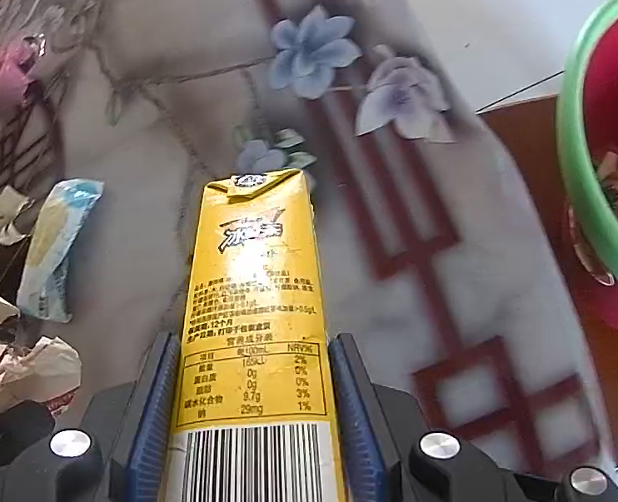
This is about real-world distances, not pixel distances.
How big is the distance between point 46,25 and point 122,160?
237 millimetres

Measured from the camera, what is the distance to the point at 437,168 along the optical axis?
0.23 metres

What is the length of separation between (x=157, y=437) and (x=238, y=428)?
15mm

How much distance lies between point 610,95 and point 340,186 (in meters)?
0.26

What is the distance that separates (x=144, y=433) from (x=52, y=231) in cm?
25.1

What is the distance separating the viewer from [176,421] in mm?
96

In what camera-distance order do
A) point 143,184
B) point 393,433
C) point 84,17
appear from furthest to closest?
point 84,17, point 143,184, point 393,433

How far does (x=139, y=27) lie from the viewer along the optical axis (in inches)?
13.84

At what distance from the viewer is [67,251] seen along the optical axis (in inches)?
11.60

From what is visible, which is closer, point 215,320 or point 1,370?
point 215,320

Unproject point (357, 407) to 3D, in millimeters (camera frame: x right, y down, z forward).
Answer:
(9, 29, 92)

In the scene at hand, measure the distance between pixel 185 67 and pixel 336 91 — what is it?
0.378 ft

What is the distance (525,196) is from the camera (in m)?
0.23

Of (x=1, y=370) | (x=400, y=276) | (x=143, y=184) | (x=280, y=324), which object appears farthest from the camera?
(x=143, y=184)

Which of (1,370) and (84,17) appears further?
(84,17)

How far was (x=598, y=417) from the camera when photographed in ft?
0.62

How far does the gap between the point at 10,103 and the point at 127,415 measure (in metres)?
0.42

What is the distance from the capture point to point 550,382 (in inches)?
7.42

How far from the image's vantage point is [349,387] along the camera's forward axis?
9.8cm

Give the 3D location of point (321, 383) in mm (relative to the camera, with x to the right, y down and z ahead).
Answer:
(3, 27, 101)

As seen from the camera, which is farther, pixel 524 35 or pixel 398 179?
pixel 524 35

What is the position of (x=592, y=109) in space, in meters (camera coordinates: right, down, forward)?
(0.218, -0.102, 0.335)

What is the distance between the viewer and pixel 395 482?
75 mm
